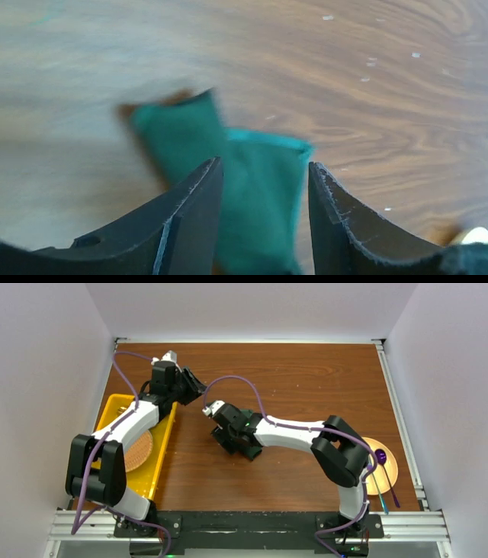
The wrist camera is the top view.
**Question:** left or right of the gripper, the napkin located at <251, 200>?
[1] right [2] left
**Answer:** 2

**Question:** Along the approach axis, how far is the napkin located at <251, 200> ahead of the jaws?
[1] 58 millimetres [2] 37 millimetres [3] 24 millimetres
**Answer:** 1

